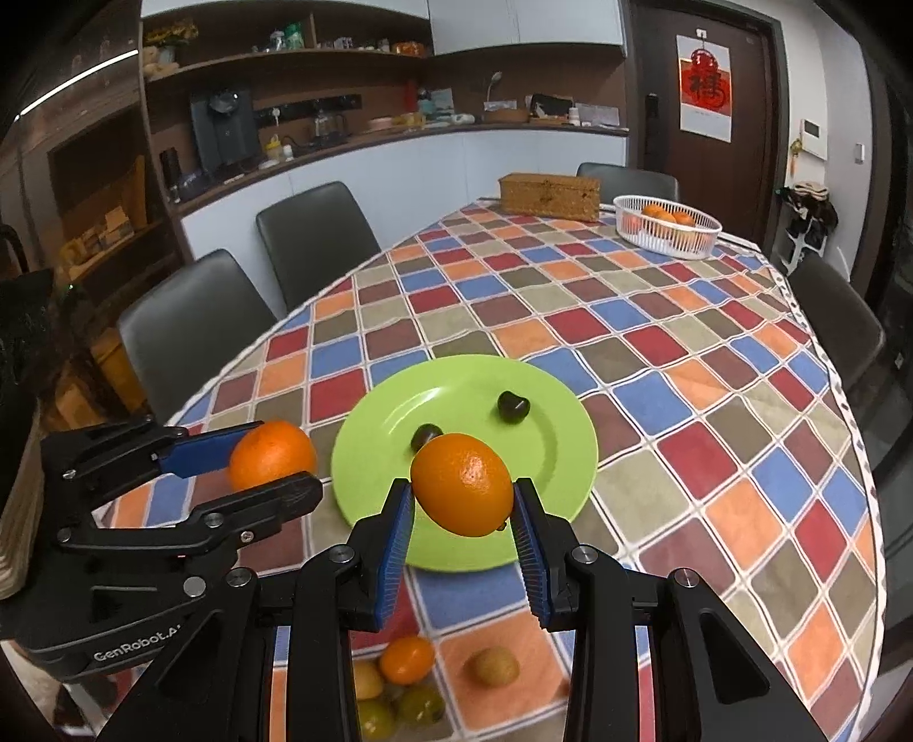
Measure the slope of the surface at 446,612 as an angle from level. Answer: ~0 deg
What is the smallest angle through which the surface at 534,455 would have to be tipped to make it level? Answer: ~6 deg
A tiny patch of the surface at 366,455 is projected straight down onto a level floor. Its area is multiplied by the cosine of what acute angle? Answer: ~19 deg
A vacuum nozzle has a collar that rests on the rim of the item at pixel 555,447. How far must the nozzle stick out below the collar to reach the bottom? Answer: ~1.5 cm
